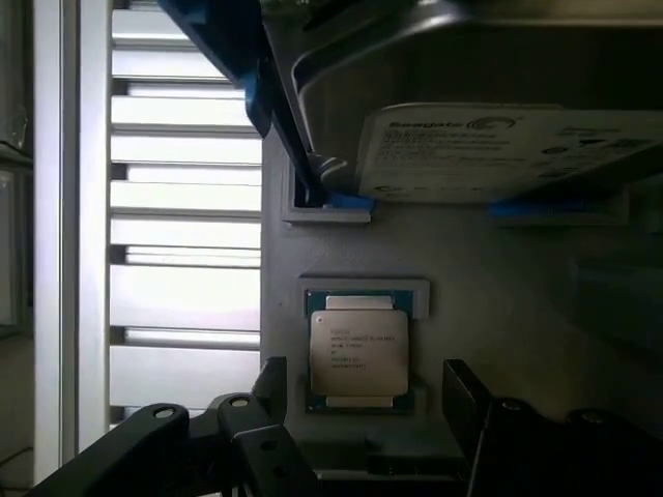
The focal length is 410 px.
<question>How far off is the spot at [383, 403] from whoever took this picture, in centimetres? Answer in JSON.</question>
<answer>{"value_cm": 17.7}</answer>
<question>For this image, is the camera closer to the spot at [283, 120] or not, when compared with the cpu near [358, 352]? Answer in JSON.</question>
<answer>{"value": true}</answer>
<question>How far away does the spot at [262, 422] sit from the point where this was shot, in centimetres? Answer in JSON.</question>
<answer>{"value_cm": 9.2}</answer>
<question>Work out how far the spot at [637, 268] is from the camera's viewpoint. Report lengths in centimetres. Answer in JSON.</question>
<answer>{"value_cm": 14.7}</answer>
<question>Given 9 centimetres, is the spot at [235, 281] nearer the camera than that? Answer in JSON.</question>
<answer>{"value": false}</answer>
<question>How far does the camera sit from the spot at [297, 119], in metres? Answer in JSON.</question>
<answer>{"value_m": 0.078}</answer>
